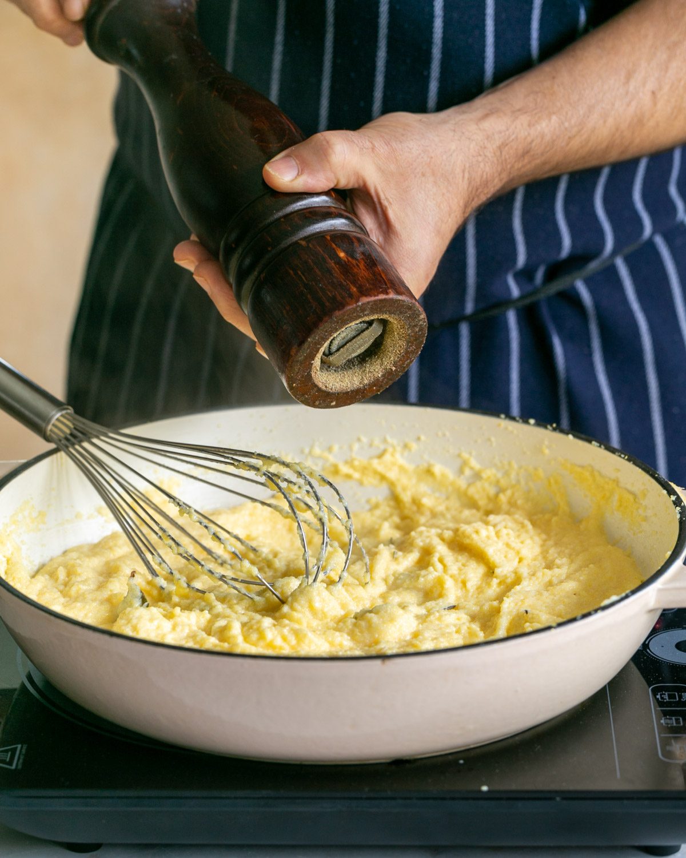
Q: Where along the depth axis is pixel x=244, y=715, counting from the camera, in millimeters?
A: Approx. 463mm.
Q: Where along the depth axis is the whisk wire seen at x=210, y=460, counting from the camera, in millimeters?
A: Approx. 567mm.
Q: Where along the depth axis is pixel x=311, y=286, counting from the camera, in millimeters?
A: Approx. 482mm.
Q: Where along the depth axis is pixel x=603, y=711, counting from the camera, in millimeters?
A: Approx. 509mm.
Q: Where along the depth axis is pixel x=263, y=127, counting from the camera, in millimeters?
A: Approx. 525mm.
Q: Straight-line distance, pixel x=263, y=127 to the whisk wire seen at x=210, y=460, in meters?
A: Approx. 0.134m.
